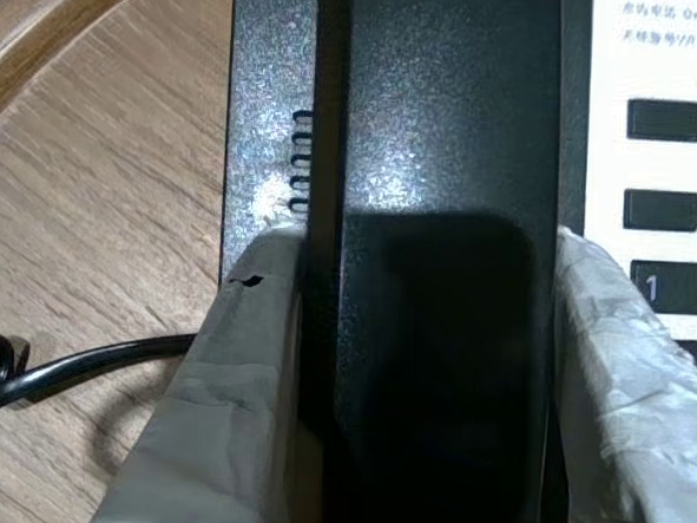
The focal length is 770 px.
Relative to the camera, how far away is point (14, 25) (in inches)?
7.51

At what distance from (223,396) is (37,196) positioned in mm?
132

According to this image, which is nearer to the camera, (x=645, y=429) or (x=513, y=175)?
(x=645, y=429)

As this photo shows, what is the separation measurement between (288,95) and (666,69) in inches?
2.89

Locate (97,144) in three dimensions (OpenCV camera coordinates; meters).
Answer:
(-0.064, -0.030, 0.194)

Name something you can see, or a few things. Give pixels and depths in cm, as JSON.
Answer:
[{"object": "handset", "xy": [445, 89], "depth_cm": 10.2}]

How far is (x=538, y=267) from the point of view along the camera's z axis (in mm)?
99

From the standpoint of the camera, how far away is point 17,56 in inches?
7.51

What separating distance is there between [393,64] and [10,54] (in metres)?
0.13

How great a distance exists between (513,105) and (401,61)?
0.052ft

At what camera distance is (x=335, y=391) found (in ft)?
0.31

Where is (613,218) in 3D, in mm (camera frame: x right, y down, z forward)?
(50, -8, 142)

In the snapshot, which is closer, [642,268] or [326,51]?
[326,51]

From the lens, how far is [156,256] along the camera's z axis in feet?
0.63

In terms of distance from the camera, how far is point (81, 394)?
7.34 inches

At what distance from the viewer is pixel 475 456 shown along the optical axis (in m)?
0.09

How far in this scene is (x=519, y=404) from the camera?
9.6 centimetres

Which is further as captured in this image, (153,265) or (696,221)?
(153,265)
